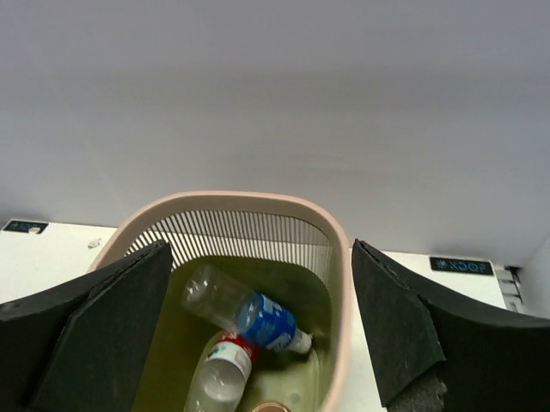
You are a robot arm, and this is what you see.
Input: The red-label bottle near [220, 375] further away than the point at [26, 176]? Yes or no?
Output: No.
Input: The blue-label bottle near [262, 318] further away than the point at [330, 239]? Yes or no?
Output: Yes.
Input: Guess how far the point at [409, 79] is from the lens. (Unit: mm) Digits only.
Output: 431
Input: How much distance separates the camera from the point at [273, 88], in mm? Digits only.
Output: 474
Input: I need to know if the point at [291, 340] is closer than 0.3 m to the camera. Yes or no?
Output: No.
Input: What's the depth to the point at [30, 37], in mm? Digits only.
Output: 480
